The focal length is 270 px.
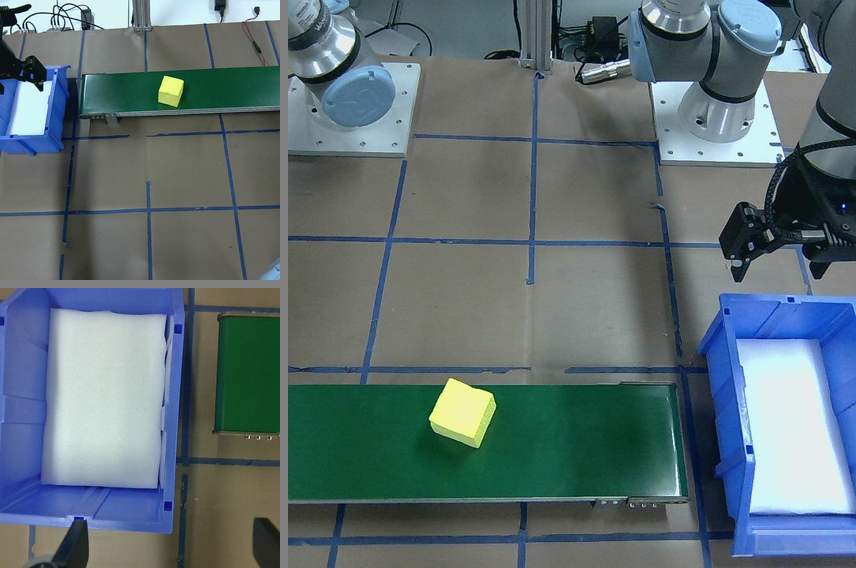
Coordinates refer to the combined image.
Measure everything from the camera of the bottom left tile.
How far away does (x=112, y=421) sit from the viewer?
0.39 metres

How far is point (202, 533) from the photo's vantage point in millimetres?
418

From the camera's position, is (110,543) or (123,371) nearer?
(123,371)

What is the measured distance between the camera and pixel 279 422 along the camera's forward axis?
0.34 m

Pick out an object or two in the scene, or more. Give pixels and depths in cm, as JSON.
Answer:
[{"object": "blue bin", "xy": [16, 404], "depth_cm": 32.1}]

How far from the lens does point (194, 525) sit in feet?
1.37

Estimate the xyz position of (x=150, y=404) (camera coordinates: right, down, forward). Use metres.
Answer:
(0.016, -0.034, 0.387)

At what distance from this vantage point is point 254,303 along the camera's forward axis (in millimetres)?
408

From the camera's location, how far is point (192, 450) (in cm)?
41.6

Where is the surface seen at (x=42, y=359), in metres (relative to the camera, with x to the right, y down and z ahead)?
(-0.135, -0.096, 0.380)

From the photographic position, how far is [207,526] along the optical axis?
16.42 inches

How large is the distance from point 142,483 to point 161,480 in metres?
0.06

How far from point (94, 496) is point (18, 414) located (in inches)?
5.48

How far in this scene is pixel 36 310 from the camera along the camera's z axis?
353 mm

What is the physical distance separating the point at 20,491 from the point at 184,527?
245 millimetres

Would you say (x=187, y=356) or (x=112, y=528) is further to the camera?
(x=187, y=356)

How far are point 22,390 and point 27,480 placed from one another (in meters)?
0.12
